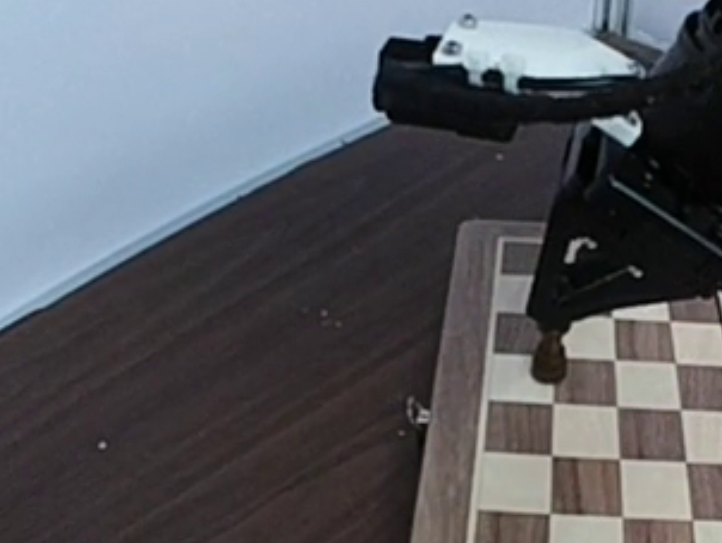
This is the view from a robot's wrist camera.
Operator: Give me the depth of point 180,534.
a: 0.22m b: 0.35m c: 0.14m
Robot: b
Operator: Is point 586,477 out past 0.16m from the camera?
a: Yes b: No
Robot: a
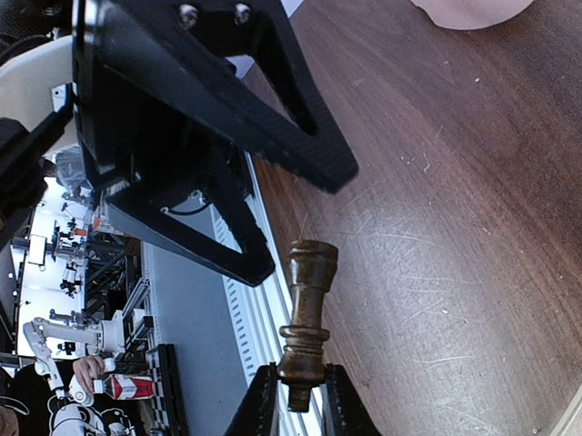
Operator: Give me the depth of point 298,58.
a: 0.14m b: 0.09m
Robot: b
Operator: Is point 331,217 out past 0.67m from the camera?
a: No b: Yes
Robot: a
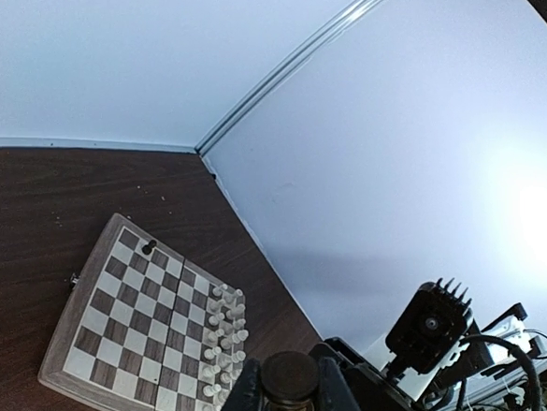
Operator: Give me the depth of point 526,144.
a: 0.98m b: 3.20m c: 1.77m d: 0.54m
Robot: d
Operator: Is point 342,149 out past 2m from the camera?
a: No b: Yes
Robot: a
